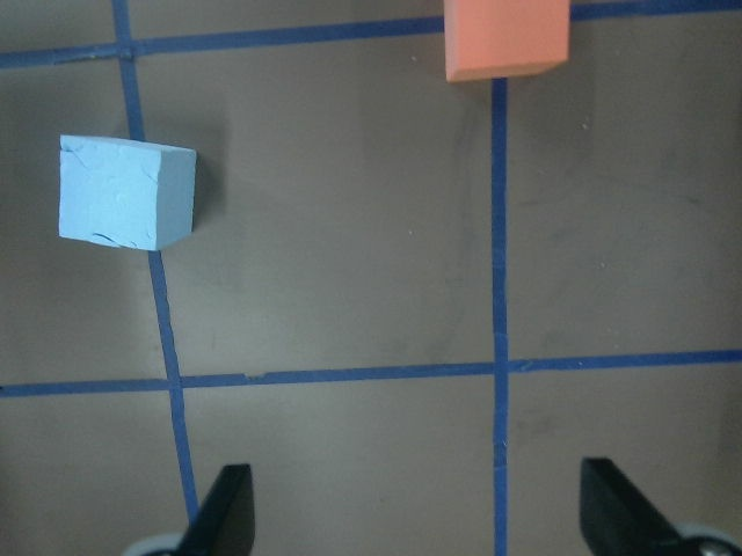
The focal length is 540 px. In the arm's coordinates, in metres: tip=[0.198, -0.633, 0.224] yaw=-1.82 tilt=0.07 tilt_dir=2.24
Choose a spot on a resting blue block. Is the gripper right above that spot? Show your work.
Resting blue block: pixel (125, 192)
Going straight down, the gripper lands at: (404, 305)
Gap right in the picture ≈ -0.162 m
Gap up in the picture ≈ 0.085 m
Picture right, in the arm's axes = (cos(yaw), sin(yaw)) = (cos(-1.82), sin(-1.82)) = (-0.247, -0.969)
Picture up, in the arm's axes = (-sin(yaw), cos(yaw)) = (0.969, -0.247)
Move = gap right × picture right + gap up × picture up = -0.162 × (-0.247, -0.969) + 0.085 × (0.969, -0.247) = (0.122, 0.136) m
Target = tip + move = (0.198, -0.633) + (0.122, 0.136) = (0.320, -0.497) m
Length of the move = √(0.122² + 0.136²) = 0.183 m
Lined up (within 0.02 m)? 0.183 ≥ 0.02, so no
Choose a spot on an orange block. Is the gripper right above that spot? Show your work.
Orange block: pixel (507, 37)
Going straight down, the gripper lands at: (404, 305)
Gap right in the picture ≈ 0.054 m
Gap up in the picture ≈ 0.159 m
Picture right, in the arm's axes = (cos(yaw), sin(yaw)) = (cos(-1.82), sin(-1.82)) = (-0.247, -0.969)
Picture up, in the arm's axes = (-sin(yaw), cos(yaw)) = (0.969, -0.247)
Move = gap right × picture right + gap up × picture up = 0.054 × (-0.247, -0.969) + 0.159 × (0.969, -0.247) = (0.141, -0.092) m
Target = tip + move = (0.198, -0.633) + (0.141, -0.092) = (0.339, -0.725) m
Length of the move = √(0.141² + (-0.092)²) = 0.168 m
Lined up (within 0.02 m)? 0.168 ≥ 0.02, so no
